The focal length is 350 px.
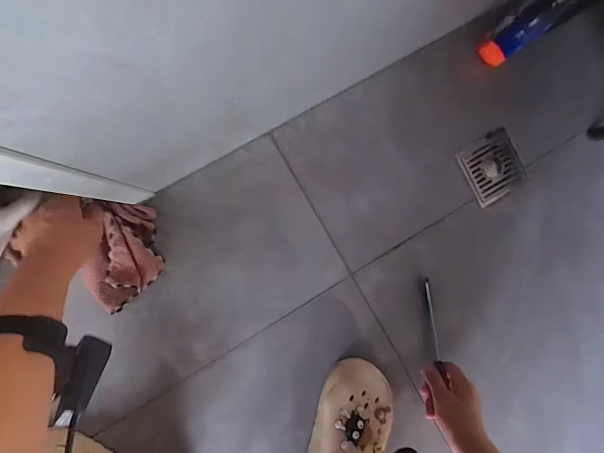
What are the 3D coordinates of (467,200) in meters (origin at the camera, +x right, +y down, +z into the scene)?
(0.262, -0.042, 0.550)

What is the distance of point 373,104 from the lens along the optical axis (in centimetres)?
52.3

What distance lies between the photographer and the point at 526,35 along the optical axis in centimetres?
48.1

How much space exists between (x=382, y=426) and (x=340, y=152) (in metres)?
0.39

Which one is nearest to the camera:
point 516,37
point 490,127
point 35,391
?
point 35,391

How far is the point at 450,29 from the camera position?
0.53m

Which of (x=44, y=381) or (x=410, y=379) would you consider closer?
(x=44, y=381)

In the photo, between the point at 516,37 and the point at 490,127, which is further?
the point at 490,127

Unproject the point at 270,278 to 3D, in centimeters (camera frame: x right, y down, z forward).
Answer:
(-4.7, 7.5, 50.6)

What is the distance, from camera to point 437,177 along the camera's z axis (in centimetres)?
54.3

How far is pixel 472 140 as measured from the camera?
1.811ft

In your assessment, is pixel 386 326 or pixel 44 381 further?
pixel 386 326

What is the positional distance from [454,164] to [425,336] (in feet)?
0.88

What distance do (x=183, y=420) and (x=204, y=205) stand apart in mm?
304

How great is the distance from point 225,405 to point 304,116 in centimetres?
43.5

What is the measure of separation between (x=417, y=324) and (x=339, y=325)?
118 mm

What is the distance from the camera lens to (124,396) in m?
0.47

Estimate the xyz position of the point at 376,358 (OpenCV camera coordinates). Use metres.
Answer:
(0.113, 0.199, 0.525)

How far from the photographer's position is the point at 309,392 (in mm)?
510

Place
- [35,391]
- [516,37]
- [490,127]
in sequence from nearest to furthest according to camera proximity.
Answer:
[35,391], [516,37], [490,127]

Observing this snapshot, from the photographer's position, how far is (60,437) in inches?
17.03

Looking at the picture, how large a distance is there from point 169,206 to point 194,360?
221 mm

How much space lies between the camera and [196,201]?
483mm
